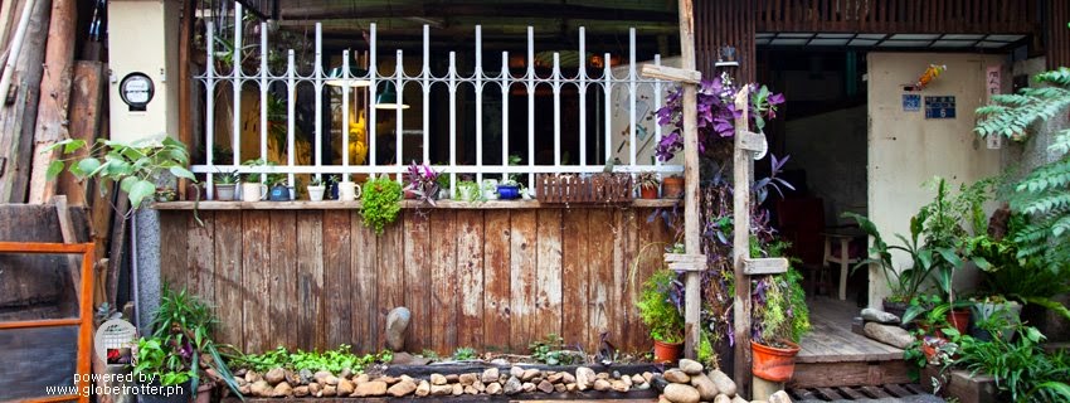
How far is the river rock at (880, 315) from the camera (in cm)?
498.0
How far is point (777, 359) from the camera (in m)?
4.227
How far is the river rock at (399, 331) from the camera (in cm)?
448.4
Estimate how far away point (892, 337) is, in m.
4.820
